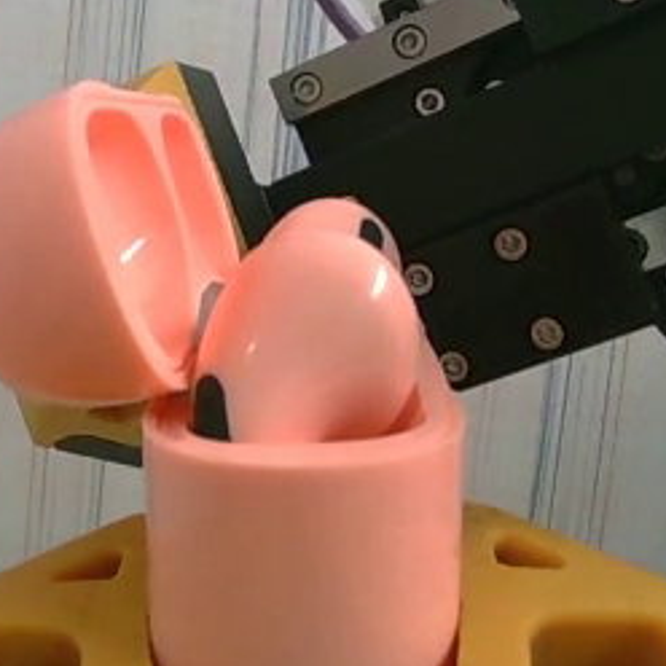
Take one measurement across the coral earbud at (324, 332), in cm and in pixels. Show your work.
Physical size ~ 1.4 cm
Edge pixels: (221, 384), (406, 292)
Size in the image = sqrt((406 - 221)**2 + (384 - 292)**2) = 207 px
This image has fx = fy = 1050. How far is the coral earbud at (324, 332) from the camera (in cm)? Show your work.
Depth = focal length * physical size / size in the image = 1050 * 1.4 / 207 = 7.1 cm
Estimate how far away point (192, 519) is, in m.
0.06
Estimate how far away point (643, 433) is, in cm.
68.0
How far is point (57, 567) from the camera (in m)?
0.08
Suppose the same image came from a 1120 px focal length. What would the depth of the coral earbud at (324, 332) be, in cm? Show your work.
Depth = focal length * physical size / size in the image = 1120 * 1.4 / 207 = 7.6 cm
